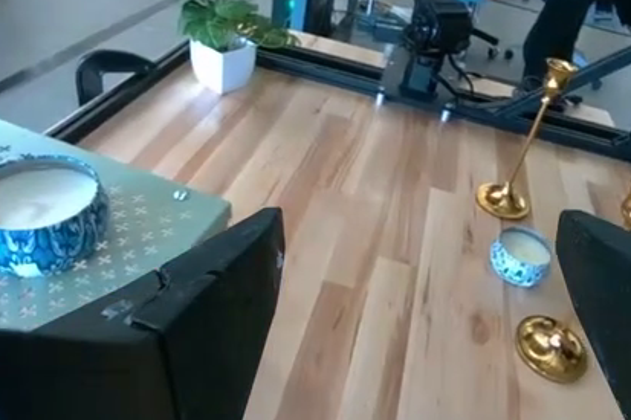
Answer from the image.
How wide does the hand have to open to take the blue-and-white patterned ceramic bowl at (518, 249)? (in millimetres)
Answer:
59
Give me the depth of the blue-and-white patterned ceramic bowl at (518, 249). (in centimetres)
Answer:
51.8
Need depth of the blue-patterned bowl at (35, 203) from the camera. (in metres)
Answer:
0.238
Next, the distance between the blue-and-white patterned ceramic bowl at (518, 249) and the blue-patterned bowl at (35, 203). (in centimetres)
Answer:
42.7
